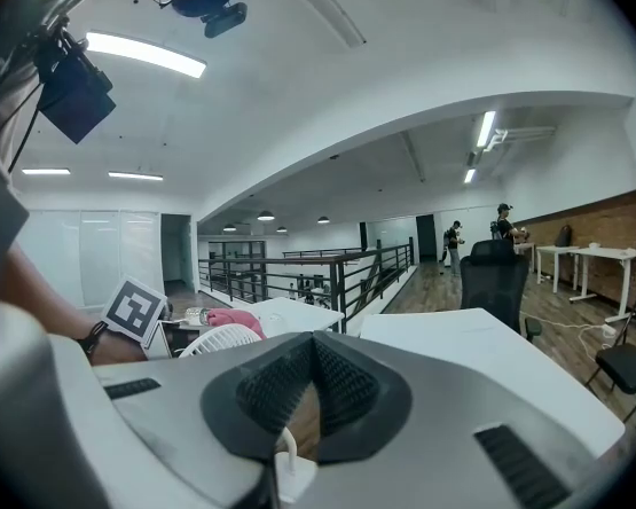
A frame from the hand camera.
**Question:** Give the depth of the spot at pixel x=453, y=124 relative to the camera.
**Answer:** 237cm

**Question:** Give the depth of the spot at pixel x=398, y=111 relative to the camera.
**Answer:** 110cm

**Question:** Give the depth of the spot at pixel x=265, y=91 relative to the camera.
**Answer:** 187cm

**Question:** Give the depth of the spot at pixel x=187, y=295 relative to the camera.
**Answer:** 378cm

**Question:** Give the depth of the spot at pixel x=397, y=310 relative to the camera.
**Answer:** 256cm

